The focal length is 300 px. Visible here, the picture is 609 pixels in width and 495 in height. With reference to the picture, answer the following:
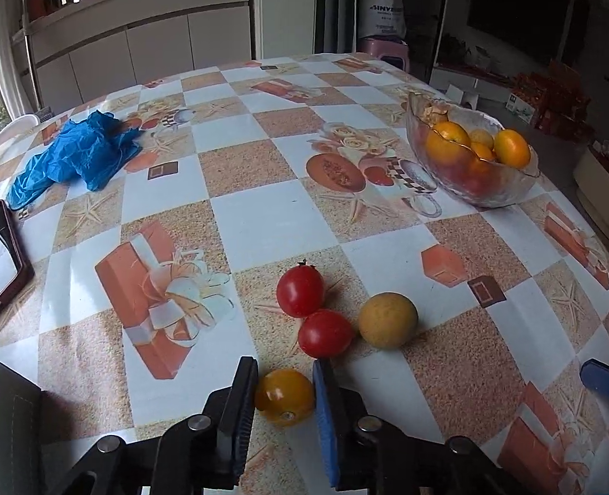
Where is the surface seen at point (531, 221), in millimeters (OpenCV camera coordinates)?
(204, -31, 214)

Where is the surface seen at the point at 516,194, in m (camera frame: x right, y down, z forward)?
(0.166, -0.047, 0.192)

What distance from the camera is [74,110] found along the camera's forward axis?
0.356 meters

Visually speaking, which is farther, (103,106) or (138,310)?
(103,106)

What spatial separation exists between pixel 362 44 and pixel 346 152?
150.2 centimetres

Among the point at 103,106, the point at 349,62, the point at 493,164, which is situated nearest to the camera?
the point at 493,164

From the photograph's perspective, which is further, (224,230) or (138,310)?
(224,230)

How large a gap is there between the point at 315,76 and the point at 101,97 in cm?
35.3

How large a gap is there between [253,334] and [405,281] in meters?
0.087

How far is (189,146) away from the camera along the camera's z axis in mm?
245

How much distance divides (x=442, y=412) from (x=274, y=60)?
1.776 ft

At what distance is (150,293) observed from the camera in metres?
0.144

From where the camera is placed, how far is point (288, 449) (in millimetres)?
100

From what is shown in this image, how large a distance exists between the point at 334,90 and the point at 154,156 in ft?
0.801

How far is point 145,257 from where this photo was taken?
0.524 ft

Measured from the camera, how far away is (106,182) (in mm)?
210

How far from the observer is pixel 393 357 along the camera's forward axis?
0.426 ft

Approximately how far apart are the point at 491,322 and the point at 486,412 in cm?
5.3

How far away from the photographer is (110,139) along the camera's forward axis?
226mm

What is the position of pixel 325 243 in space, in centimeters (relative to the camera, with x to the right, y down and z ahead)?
(1.2, -0.3, 17.4)

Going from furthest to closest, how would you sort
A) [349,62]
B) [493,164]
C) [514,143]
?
[349,62], [514,143], [493,164]

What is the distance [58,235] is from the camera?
6.74 inches

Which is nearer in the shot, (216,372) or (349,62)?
(216,372)
